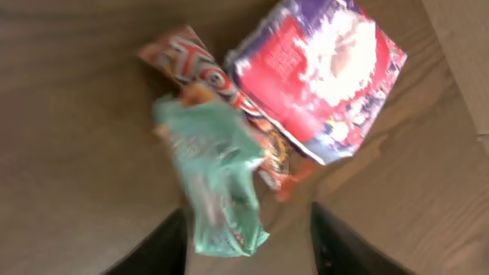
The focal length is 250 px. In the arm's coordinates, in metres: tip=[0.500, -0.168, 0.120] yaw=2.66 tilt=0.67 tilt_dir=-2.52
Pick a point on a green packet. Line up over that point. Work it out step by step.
Green packet: at (218, 152)
Going straight down, the gripper lands at: (200, 202)
Error right in the image ≈ 0.008 m
Error up in the image ≈ 0.036 m
Image right, in the arm's axes = (cos(yaw), sin(yaw)) = (cos(2.66), sin(2.66)) = (-0.886, 0.463)
Image up, in the arm's axes = (-sin(yaw), cos(yaw)) = (-0.463, -0.886)
Move = error right × image right + error up × image up = 0.008 × (-0.886, 0.463) + 0.036 × (-0.463, -0.886) = (-0.024, -0.028) m
Goal = tip + move = (0.500, -0.168) + (-0.024, -0.028) = (0.476, -0.196) m
Distance to move = √((-0.024)² + (-0.028)²) = 0.037 m
Lined up already (within 0.02 m)? 0.037 ≥ 0.02, so no
